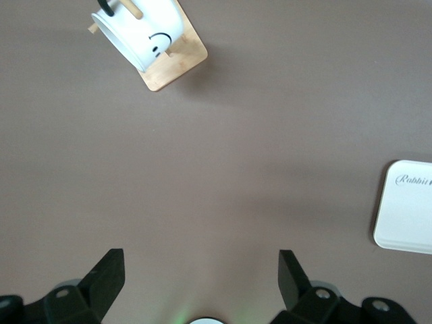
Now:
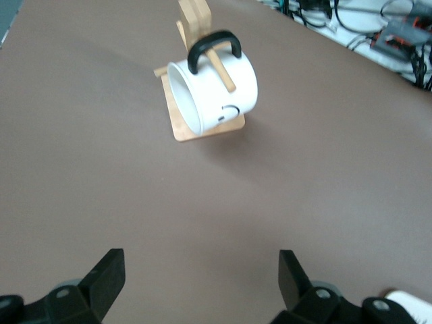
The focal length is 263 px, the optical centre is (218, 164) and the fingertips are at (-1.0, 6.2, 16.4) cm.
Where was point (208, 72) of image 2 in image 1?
[123, 9]
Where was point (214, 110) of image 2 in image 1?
[144, 43]
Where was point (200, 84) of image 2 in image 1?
[119, 23]
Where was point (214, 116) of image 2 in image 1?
[146, 49]
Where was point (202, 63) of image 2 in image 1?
[114, 3]
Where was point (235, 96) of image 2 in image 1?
[155, 22]
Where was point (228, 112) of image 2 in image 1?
[158, 40]
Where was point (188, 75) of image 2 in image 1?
[107, 19]
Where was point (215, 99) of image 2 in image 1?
[138, 32]
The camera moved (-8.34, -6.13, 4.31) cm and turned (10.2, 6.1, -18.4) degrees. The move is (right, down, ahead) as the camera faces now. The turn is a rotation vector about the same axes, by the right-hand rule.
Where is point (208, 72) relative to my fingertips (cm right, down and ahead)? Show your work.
In image 1: (123, 9)
Lens distortion: small
With the camera's turn undone = (123, 9) rotated by (-10.2, -6.1, 18.4) degrees = (145, 38)
Parallax in x = 145 − 208 = -63 px
Pixels from centre = 145 − 218 = -73 px
Depth = (focal length × move right − pixels from centre × move ahead) / parallax = (263 × (-8.34) − (-73) × 4.31) / (-63) = (-2193.42 − (-314.63)) / (-63) = -1878.79 / (-63) = 29.8 cm
Right of the camera = (x − centre x) × depth / focal length = (208 − 218) × 29.8 / 263 = -1.1 cm
Down from the camera = (y − centre y) × depth / focal length = (72 − 164) × 29.8 / 263 = -10.4 cm
Offset = (right, down, depth) − fingertips = (-1.1, -10.4, 29.8) − (-1.0, 6.2, 16.4) = (-0.1, -16.6, 13.4) cm
Would closing now pinch that exact spot? no
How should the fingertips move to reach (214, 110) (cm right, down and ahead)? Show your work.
In image 1: (144, 43)
Lens distortion: small
With the camera's turn undone = (144, 43) rotated by (-10.2, -6.1, 18.4) degrees = (153, 73)
Parallax in x = 153 − 214 = -61 px
Pixels from centre = 153 − 218 = -65 px
Depth = (focal length × move right − pixels from centre × move ahead) / parallax = (263 × (-8.34) − (-65) × 4.31) / (-61) = (-2193.42 − (-280.15)) / (-61) = -1913.27 / (-61) = 31.4 cm
Right of the camera = (x − centre x) × depth / focal length = (214 − 218) × 31.4 / 263 = -0.5 cm
Down from the camera = (y − centre y) × depth / focal length = (110 − 164) × 31.4 / 263 = -6.4 cm
Offset = (right, down, depth) − fingertips = (-0.5, -6.4, 31.4) − (-1.0, 6.2, 16.4) = (0.5, -12.6, 15.0) cm
Would closing now pinch that exact spot? no
